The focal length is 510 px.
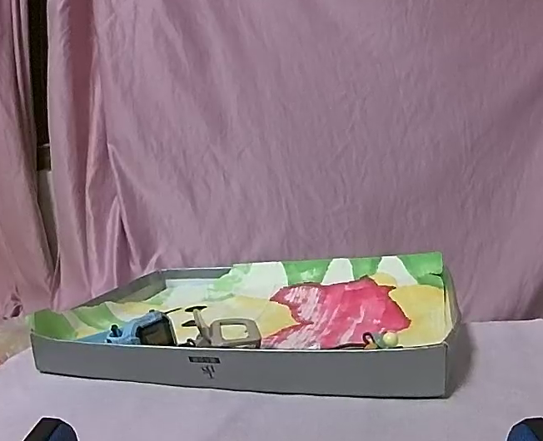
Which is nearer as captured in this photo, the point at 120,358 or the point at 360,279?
the point at 120,358

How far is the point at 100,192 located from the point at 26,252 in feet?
1.78

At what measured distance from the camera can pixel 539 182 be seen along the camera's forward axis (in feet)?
3.44

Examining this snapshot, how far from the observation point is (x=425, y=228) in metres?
1.13

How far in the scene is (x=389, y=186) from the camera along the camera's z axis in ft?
3.75

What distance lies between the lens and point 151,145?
120.5 centimetres

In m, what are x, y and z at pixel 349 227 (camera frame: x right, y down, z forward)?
(0.177, 0.015, 1.159)

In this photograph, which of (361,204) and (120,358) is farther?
(361,204)

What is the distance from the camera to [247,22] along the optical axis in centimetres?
119.1

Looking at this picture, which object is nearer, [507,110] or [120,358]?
[120,358]

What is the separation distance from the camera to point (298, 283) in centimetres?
56.4

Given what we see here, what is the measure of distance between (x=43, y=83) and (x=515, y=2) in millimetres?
1364

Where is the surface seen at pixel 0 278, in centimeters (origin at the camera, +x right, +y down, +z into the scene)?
(-98.4, 18.7, 166.4)

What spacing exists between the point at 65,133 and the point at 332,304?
3.302 feet

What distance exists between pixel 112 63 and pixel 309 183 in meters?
0.58

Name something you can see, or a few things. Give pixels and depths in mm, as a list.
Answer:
- shallow grey box (241, 374): 336 mm

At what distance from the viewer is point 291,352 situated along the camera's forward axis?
0.32 m

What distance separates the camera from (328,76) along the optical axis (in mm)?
1159
